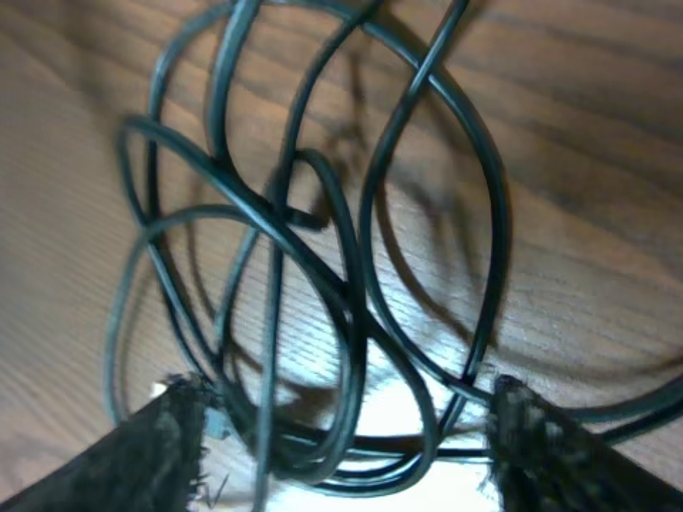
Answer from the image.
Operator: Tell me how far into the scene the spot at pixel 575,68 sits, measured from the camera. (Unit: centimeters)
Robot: 14.0 cm or so.
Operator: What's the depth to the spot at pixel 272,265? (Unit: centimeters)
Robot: That's 18.5 cm.
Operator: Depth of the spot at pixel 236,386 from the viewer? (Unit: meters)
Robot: Close to 0.198 m.
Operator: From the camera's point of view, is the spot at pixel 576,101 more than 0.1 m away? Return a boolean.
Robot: true
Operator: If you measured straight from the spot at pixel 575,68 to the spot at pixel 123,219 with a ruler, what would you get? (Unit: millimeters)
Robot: Somewhere around 194 mm.
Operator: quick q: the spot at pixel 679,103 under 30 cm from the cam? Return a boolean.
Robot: true
